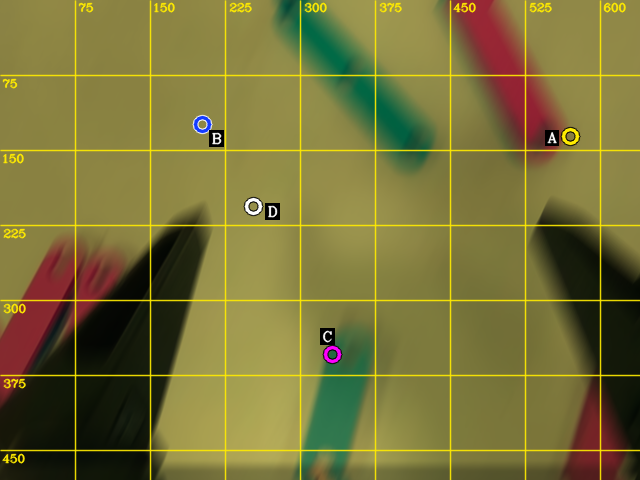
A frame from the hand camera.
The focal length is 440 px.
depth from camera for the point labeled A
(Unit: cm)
20.9 cm
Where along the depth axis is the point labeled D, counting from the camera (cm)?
22.3 cm
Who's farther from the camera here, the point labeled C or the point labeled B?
the point labeled B
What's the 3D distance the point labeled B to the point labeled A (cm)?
18.9 cm
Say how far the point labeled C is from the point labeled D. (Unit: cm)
8.5 cm
